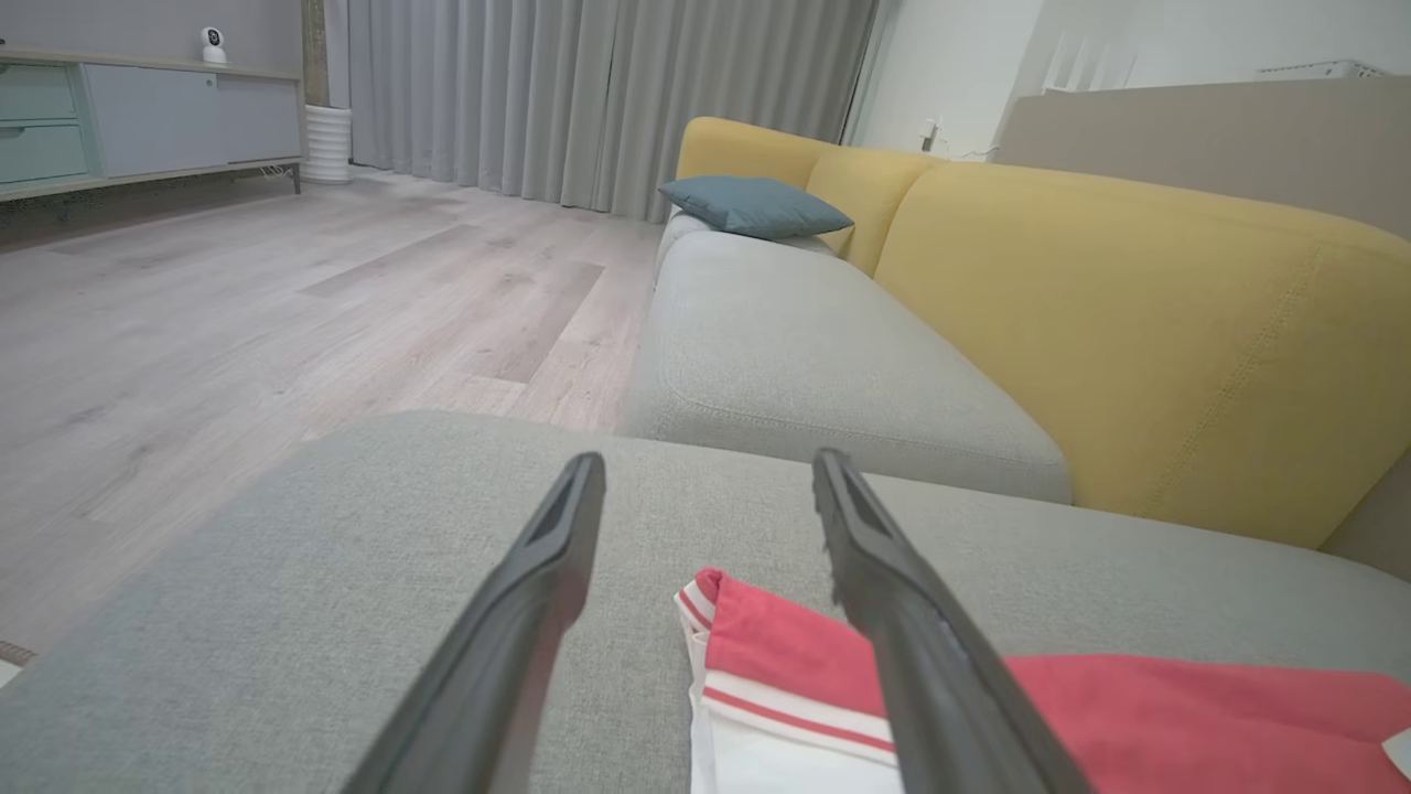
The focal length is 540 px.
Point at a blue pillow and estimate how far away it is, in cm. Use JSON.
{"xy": [756, 207], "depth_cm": 160.6}
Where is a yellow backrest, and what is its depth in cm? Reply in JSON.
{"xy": [1183, 318], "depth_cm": 60.1}
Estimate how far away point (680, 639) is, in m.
0.266
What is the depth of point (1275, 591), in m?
0.405
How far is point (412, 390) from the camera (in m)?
1.131
